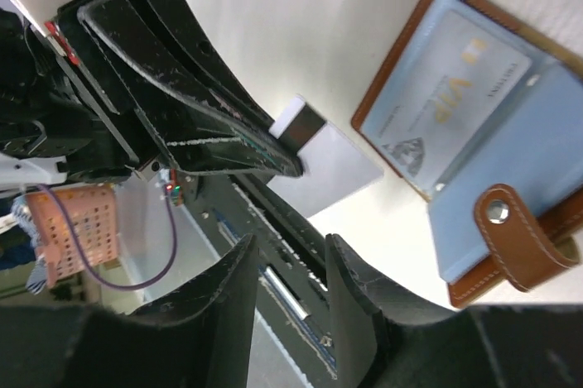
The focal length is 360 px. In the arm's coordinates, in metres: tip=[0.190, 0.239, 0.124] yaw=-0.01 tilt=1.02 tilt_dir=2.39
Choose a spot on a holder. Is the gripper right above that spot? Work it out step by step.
Holder: pixel (524, 156)
Going straight down, the gripper lands at: (429, 197)
Offset right in the image: about 0.056 m
Offset up in the image: about 0.034 m
Image right, in the arm's axes = (cos(yaw), sin(yaw)) = (cos(-0.01), sin(-0.01)) = (1.000, -0.010)
Image up, in the arm's axes = (-sin(yaw), cos(yaw)) = (0.010, 1.000)
Move = offset right * image right + offset up * image up = 0.056 * (1.000, -0.010) + 0.034 * (0.010, 1.000) = (0.056, 0.033) m
New position = tip + move = (0.190, 0.239) + (0.056, 0.033) = (0.246, 0.272) m
Distance to move = sqrt(0.056^2 + 0.033^2) = 0.065 m
Lined up (within 0.02 m)? 0.065 >= 0.02, so no
